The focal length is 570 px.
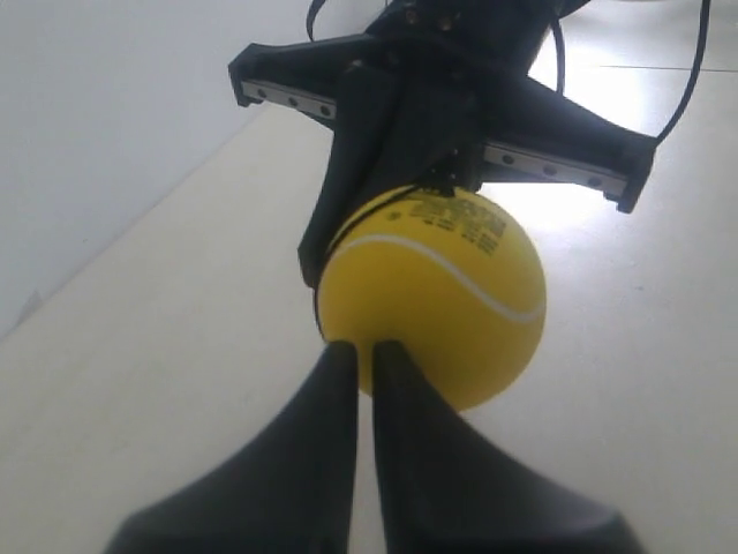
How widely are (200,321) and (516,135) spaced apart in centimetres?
23.8

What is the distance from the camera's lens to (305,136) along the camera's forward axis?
0.586m

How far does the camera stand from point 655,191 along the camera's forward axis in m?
0.447

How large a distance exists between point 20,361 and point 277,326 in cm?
14.7

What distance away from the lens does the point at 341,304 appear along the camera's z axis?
0.418 ft

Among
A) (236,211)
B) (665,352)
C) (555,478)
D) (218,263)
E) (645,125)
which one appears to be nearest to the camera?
(555,478)

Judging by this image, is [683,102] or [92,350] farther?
[683,102]

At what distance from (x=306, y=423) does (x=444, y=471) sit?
0.024 m

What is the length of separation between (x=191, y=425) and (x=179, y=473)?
0.027 metres

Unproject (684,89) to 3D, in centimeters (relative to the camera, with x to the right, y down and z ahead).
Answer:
(35.7, -18.2, 64.5)

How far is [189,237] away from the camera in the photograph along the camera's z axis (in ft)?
1.414

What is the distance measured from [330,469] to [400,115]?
12.6cm

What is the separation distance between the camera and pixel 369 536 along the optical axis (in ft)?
0.743

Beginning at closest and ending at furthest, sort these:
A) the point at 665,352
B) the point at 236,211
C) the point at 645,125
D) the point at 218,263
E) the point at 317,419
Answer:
the point at 317,419
the point at 665,352
the point at 218,263
the point at 236,211
the point at 645,125

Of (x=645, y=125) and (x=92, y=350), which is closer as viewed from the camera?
(x=92, y=350)

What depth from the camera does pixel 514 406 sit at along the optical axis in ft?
0.904

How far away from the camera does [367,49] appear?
0.185 meters

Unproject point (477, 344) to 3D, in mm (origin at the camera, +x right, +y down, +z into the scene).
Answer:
(24, 20, 121)

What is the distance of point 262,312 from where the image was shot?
0.350 meters

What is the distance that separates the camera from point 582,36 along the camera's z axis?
86.4cm

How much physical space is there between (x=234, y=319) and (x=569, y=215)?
0.253m

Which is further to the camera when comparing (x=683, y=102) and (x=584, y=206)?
(x=683, y=102)

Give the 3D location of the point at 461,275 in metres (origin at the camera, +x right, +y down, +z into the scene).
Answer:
(0.020, 0.005, 0.119)
